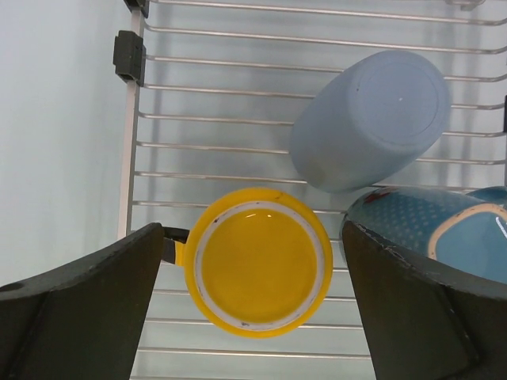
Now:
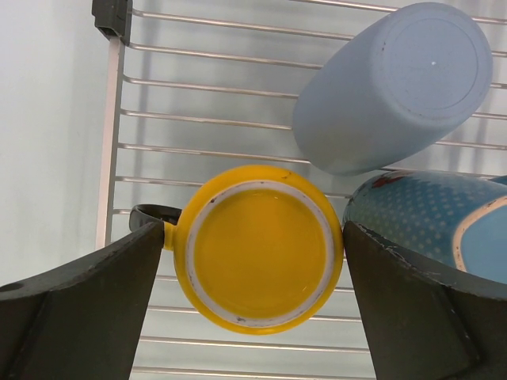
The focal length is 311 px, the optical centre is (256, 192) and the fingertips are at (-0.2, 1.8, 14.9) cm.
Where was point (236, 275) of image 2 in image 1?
[240, 283]
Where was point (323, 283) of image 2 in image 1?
[315, 289]
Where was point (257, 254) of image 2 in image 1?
[257, 264]
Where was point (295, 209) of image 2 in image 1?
[287, 225]
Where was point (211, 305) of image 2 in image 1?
[218, 313]
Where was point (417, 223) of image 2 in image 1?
[399, 234]
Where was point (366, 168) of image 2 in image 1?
[357, 186]
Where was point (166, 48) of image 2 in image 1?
[175, 86]
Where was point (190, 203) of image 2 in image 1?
[197, 224]
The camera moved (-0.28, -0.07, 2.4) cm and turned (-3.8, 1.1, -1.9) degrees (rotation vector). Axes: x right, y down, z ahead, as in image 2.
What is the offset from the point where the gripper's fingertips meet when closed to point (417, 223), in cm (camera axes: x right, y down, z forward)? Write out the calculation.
In image 1: (399, 234)
Lens distortion: small
Corrected for the turn = (399, 234) rotated by (3.8, -1.1, 1.9) degrees = (390, 217)
Shift in x = 390 - 417 = -27 px
Pixels from centre = 390 - 256 = 134 px
Depth = (focal length * move right - pixels from centre * move ahead) / shift = (311 * (-0.28) - 134 * 2.4) / (-27) = (-87.08 - 321.6) / (-27) = -408.68 / (-27) = 15.1 cm
Right of the camera = (x - centre x) * depth / focal length = (417 - 256) * 15.1 / 311 = 7.8 cm
Down from the camera = (y - centre y) * depth / focal length = (223 - 192) * 15.1 / 311 = 1.5 cm
Offset = (right, down, depth) - fingertips = (7.8, 1.5, 15.1) - (-0.2, 1.8, 14.9) = (8.0, -0.3, 0.2) cm
Between the fingers? no
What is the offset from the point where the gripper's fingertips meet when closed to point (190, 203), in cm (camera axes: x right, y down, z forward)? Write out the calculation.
In image 1: (197, 224)
Lens distortion: small
Corrected for the turn = (197, 224) rotated by (3.8, -1.1, 1.9) degrees = (190, 201)
Shift in y = 201 - 203 = -2 px, too small to triangulate
Depth ≈ 14.4 cm
Right of the camera = (x - centre x) * depth / focal length = (190 - 256) * 14.4 / 311 = -3.1 cm
Down from the camera = (y - centre y) * depth / focal length = (203 - 192) * 14.4 / 311 = 0.5 cm
Offset = (right, down, depth) - fingertips = (-3.1, 0.5, 14.4) - (-0.2, 1.8, 14.9) = (-2.9, -1.3, -0.5) cm
Between the fingers? maybe
